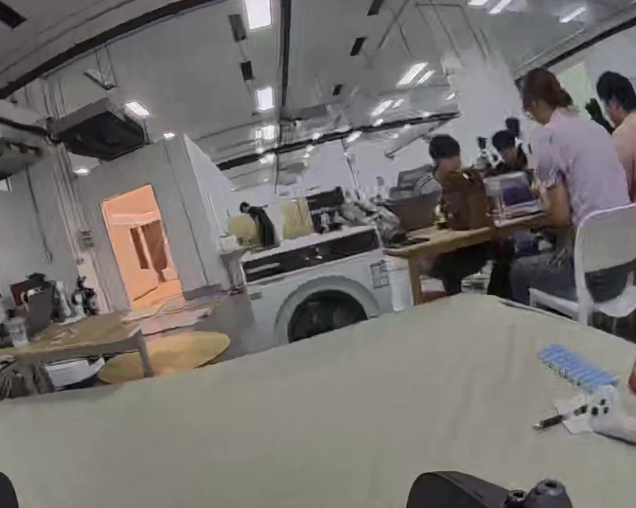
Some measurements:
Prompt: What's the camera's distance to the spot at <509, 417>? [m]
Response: 0.50 meters

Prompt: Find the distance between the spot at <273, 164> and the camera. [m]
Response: 8.33 meters

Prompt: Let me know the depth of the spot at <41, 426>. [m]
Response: 0.70 meters

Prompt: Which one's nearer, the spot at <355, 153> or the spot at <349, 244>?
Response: the spot at <349, 244>

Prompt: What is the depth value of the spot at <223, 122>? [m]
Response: 8.12 meters

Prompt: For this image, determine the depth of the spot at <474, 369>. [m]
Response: 0.68 meters

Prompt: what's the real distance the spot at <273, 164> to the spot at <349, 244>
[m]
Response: 7.29 meters

